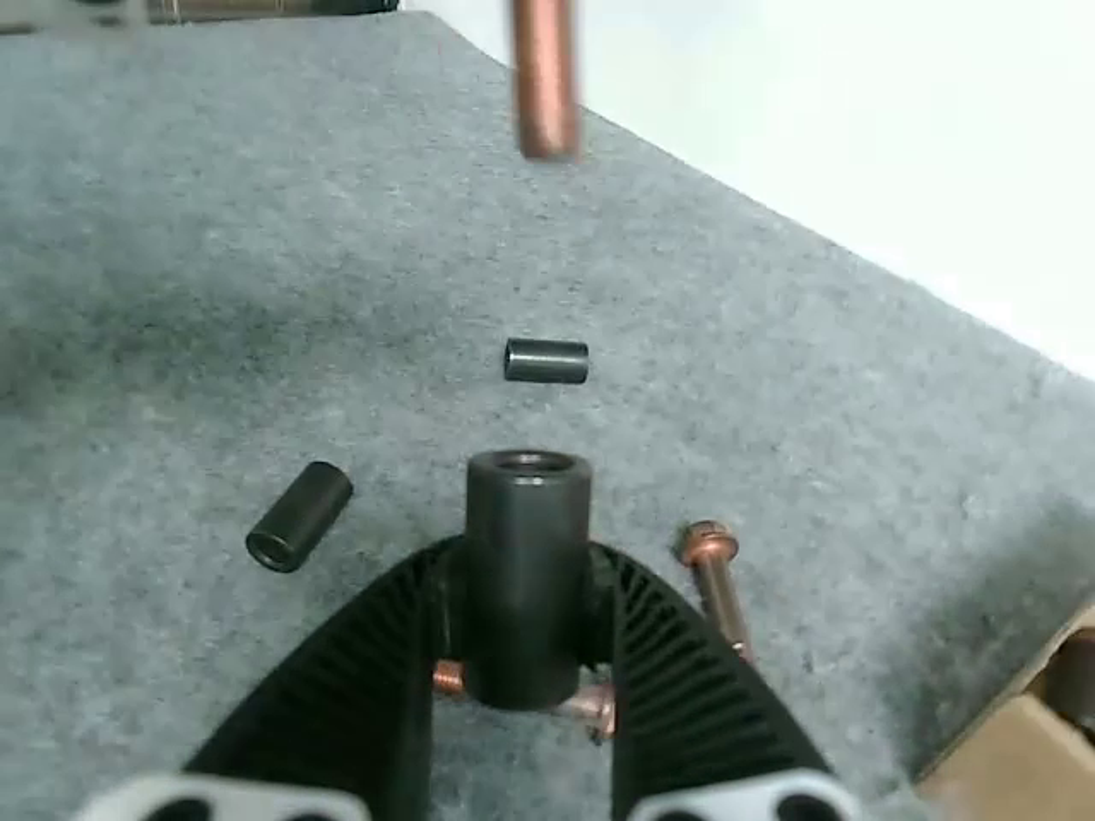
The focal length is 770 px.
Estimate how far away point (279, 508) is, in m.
0.23
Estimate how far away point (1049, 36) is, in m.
0.38
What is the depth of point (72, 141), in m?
0.41
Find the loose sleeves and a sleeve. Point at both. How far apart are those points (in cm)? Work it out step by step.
Loose sleeves: pixel (544, 361), depth ≈ 31.8 cm
Sleeve: pixel (527, 495), depth ≈ 11.3 cm
Gap across the image ≈ 3.3 cm
Depth gap = 31.8 - 11.3 = 20.5 cm
Total distance = sqrt(gap across the image^2 + depth gap^2) = sqrt(3.3^2 + 20.5^2) = 20.8 cm
